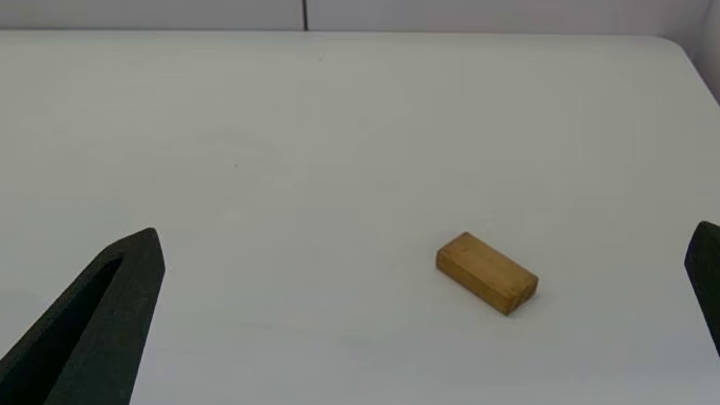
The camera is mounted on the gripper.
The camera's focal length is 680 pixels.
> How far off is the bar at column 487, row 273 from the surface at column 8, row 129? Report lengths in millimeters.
It comes to 411 millimeters.
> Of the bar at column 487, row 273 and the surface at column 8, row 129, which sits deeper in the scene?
Looks like the surface at column 8, row 129.
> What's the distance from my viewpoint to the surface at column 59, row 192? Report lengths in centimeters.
I'd say 48.9 centimeters.
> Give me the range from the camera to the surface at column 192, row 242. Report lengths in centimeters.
About 44.1 centimeters from the camera.
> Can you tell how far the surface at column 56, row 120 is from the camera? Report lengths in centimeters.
Roughly 57.2 centimeters from the viewpoint.
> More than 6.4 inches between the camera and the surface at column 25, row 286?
Yes.
